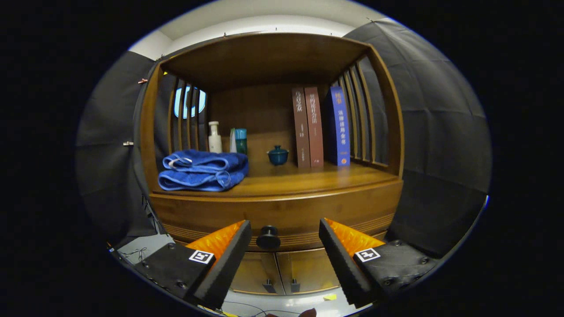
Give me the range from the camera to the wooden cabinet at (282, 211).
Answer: 8.5 in
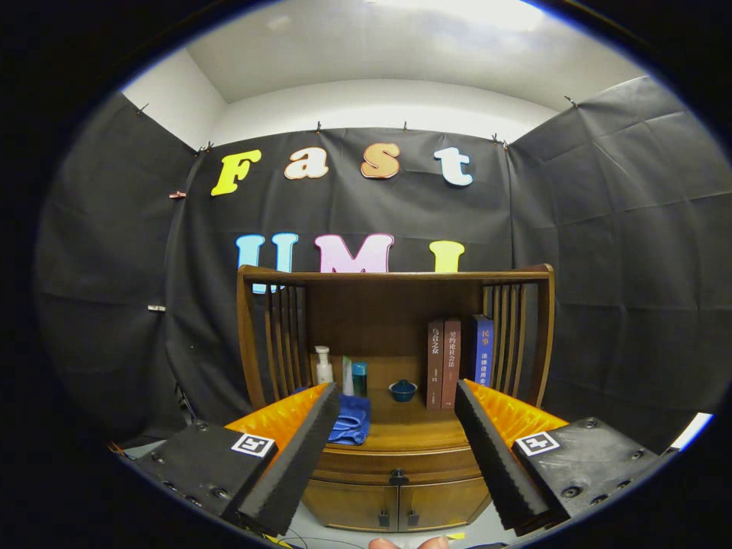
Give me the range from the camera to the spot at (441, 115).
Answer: 48.0 in
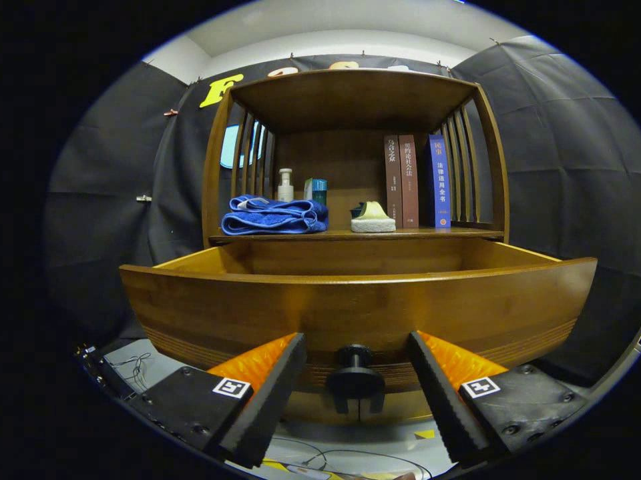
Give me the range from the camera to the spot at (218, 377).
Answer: 2.8 in
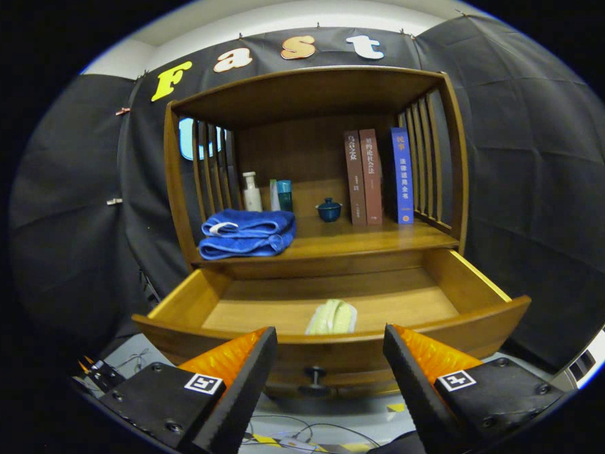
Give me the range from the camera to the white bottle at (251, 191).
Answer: 23.2 in
